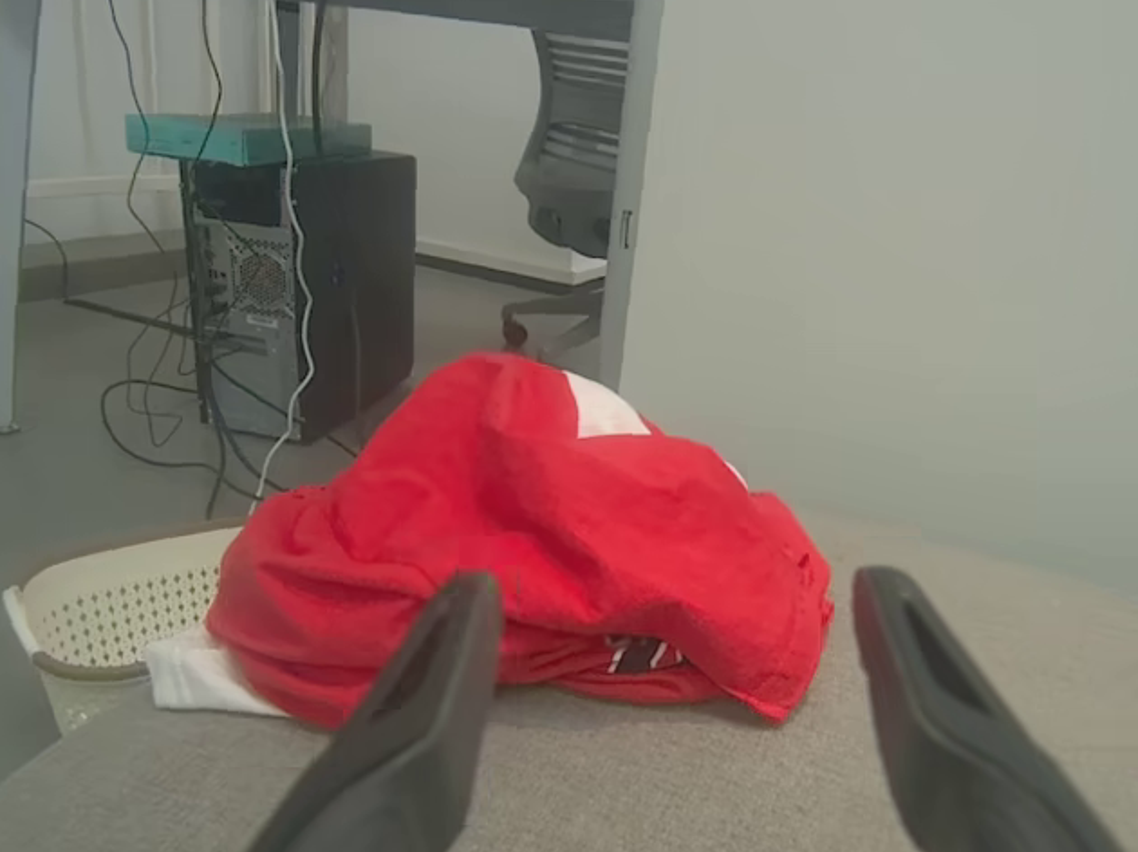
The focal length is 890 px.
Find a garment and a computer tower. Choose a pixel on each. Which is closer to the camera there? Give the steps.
Garment: pixel (517, 481), depth ≈ 33.7 cm
Computer tower: pixel (340, 291), depth ≈ 144.5 cm
Compare the depths: 33.7 < 144.5
Closer: garment
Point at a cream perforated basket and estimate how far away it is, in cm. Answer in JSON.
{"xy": [123, 594], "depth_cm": 87.7}
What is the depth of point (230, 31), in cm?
231.7
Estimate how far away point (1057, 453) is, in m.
0.80
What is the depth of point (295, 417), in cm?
139.7
